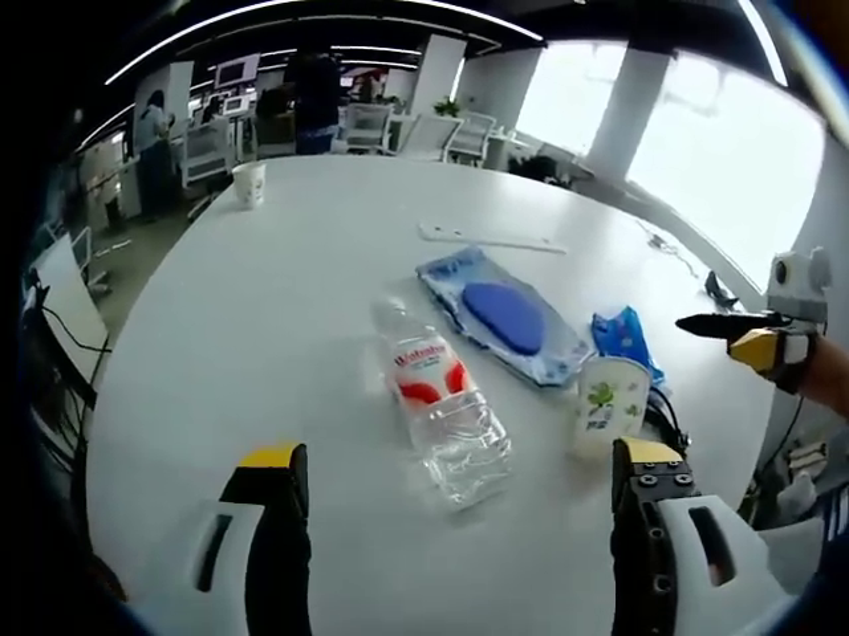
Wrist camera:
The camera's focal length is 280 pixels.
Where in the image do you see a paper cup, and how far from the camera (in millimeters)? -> 247,183, 361 millimeters
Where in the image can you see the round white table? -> 265,345
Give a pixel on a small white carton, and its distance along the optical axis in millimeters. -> 609,406, 191 millimeters
